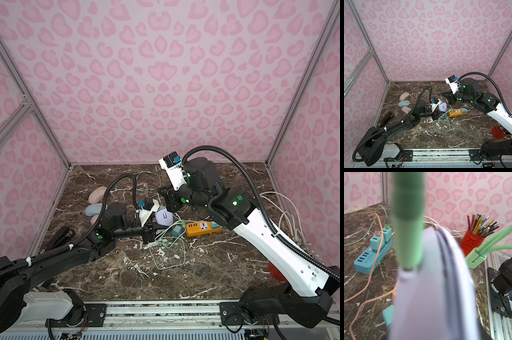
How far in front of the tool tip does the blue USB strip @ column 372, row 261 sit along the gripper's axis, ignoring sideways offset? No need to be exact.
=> 20 centimetres
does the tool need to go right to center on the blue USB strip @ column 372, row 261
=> No
